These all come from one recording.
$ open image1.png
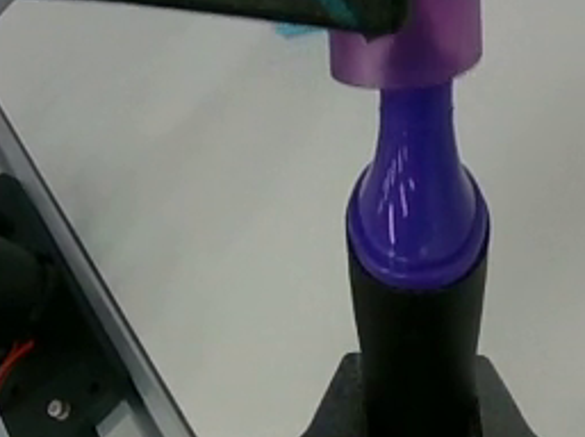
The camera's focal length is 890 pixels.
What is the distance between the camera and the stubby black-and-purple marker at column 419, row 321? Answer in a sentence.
It's roughly 10.0 centimetres from the lens.
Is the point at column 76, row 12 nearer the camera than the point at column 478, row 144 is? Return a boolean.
false
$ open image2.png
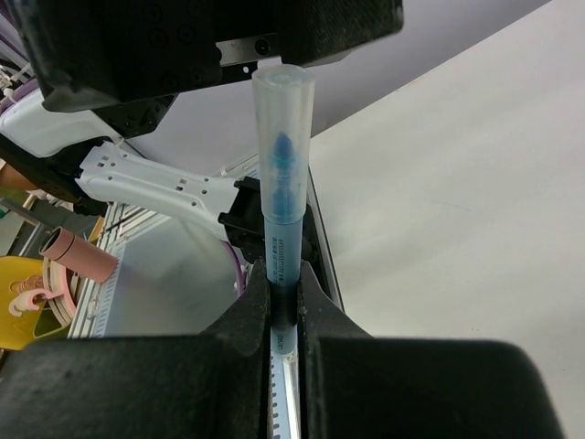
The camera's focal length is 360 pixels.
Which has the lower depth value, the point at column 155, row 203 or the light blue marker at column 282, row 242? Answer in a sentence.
The light blue marker at column 282, row 242 is nearer.
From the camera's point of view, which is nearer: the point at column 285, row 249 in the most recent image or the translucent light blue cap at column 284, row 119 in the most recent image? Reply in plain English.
Looks like the translucent light blue cap at column 284, row 119 in the most recent image.
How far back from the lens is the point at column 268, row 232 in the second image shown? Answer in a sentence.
Its depth is about 10.7 centimetres.
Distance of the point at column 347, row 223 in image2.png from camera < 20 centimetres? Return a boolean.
false
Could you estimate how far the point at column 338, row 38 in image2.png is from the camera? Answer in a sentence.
It's 9.1 centimetres away.
